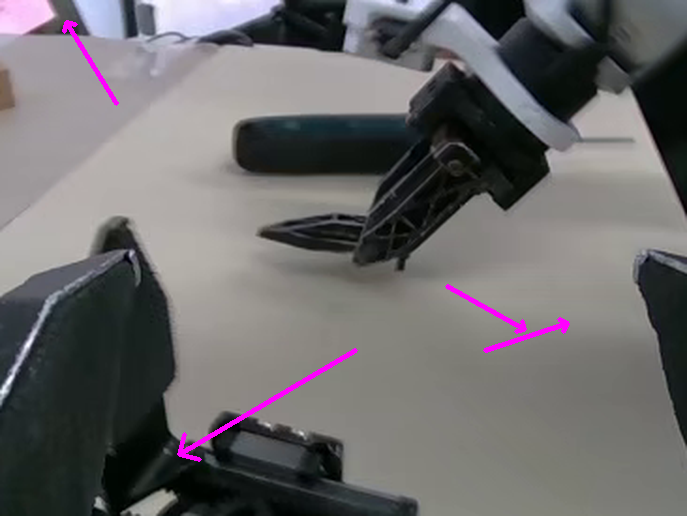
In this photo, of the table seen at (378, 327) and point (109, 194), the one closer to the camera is the table seen at (378, 327).
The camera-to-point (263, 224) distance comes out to 42.9 centimeters.
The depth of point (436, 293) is 37.0 centimeters.
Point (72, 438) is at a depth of 7.8 centimeters.
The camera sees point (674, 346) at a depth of 9.3 centimeters.
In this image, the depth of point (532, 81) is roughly 31.8 centimeters.
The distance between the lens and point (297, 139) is 47.6 centimeters.
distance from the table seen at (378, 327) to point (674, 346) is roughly 25.7 centimeters
